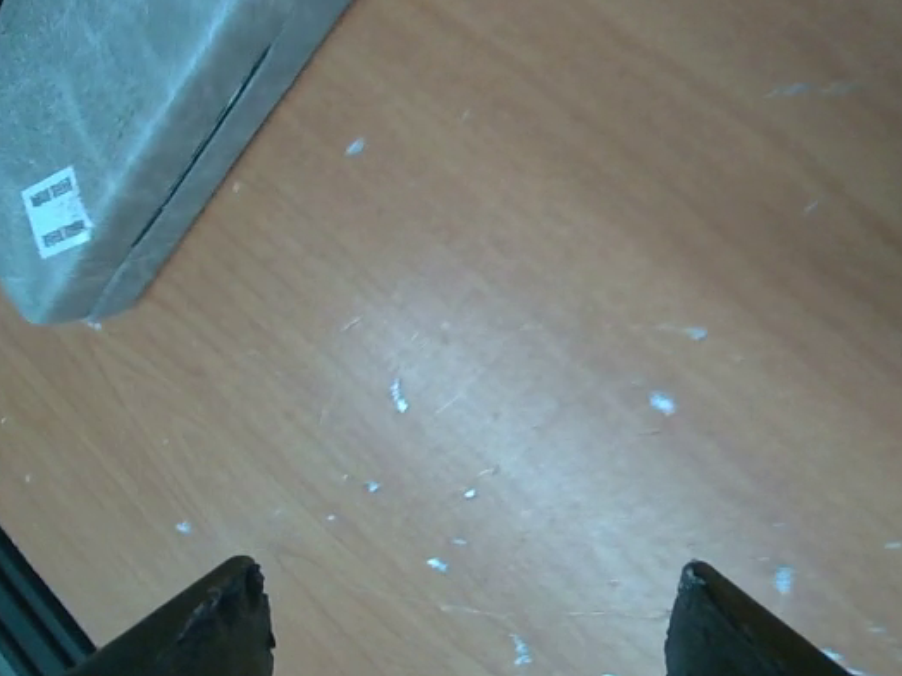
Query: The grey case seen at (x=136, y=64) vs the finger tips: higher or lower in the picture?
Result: higher
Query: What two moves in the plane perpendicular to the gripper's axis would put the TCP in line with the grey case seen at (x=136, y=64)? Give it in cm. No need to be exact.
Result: 8 cm to the left, 6 cm up
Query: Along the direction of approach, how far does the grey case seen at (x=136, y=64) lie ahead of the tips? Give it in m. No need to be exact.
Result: 0.11 m
